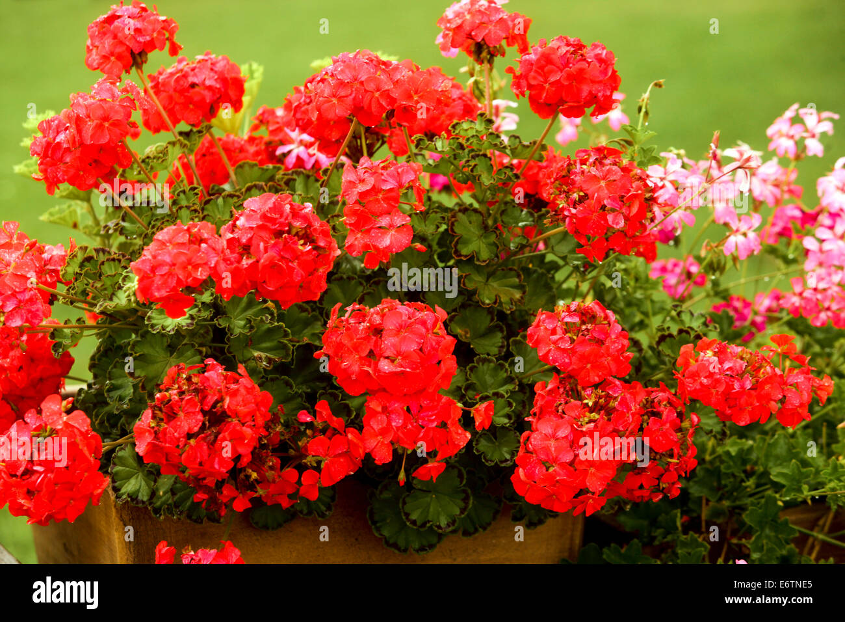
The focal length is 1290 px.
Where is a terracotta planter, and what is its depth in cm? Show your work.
Location: (295, 540)
Endpoints: (33, 531), (578, 540)
Size in the image = √((578 − 33)² + (540 − 531)²) = 545 px
True size ≈ 45.9 cm
Depth = focal length × true size ÷ size in the image = 1290 × 45.9 ÷ 545 = 108.6 cm
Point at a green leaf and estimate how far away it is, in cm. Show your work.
Location: (397, 524)
Endpoints: (372, 493), (424, 552)
Size in the image = √((424 − 372)² + (552 − 493)²) = 79 px
True size ≈ 6.5 cm
Depth = focal length × true size ÷ size in the image = 1290 × 6.5 ÷ 79 = 106.1 cm
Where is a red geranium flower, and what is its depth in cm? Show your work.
Location: (566, 78)
Endpoints: (506, 70), (619, 81)
Size in the image = √((619 − 506)² + (81 − 70)²) = 114 px
True size ≈ 9.0 cm
Depth = focal length × true size ÷ size in the image = 1290 × 9.0 ÷ 114 = 101.8 cm
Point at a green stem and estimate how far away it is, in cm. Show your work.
Location: (171, 128)
Endpoints: (137, 67), (205, 196)
Size in the image = √((205 − 137)² + (196 − 67)²) = 146 px
True size ≈ 12.3 cm
Depth = focal length × true size ÷ size in the image = 1290 × 12.3 ÷ 146 = 108.7 cm
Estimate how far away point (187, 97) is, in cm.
112.7
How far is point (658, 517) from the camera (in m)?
1.206
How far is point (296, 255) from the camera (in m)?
0.929
